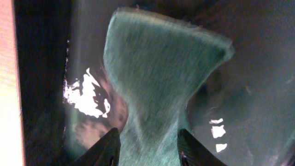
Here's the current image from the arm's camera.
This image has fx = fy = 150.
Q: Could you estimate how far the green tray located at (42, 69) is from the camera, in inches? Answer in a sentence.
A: The camera is separated from the green tray located at (42, 69) by 4 in.
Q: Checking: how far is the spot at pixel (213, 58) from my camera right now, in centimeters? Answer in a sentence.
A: From the viewpoint of this photo, the spot at pixel (213, 58) is 10 cm away.
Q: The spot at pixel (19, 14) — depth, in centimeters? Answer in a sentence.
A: From the lens, the spot at pixel (19, 14) is about 8 cm away.
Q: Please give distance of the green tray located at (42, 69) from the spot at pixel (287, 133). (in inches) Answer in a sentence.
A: In the real scene, the green tray located at (42, 69) and the spot at pixel (287, 133) are separated by 7 in, point to point.
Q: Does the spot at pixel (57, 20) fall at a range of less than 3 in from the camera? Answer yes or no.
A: no
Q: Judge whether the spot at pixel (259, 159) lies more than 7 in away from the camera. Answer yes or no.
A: no
